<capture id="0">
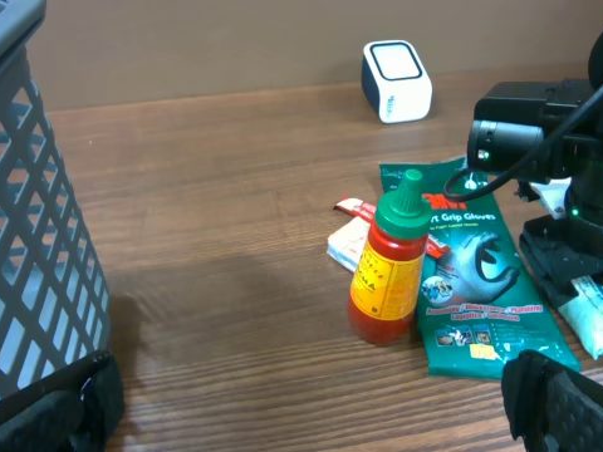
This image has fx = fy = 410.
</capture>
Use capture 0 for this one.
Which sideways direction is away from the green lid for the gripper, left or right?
left
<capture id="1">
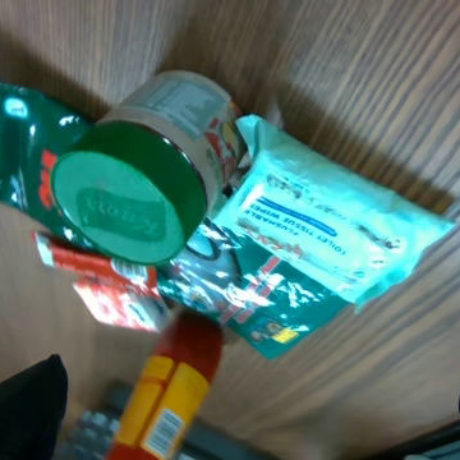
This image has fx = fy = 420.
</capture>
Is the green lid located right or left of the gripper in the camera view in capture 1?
left
